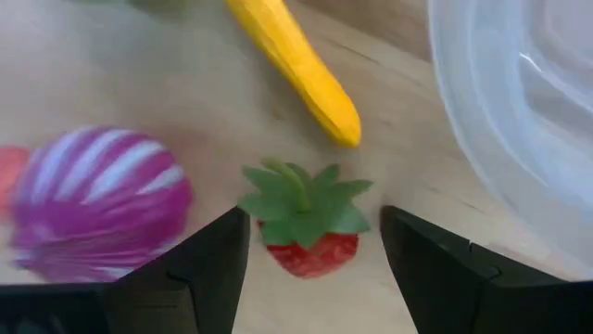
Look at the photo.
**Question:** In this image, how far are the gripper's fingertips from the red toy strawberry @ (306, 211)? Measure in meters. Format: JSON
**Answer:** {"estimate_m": 0.008}

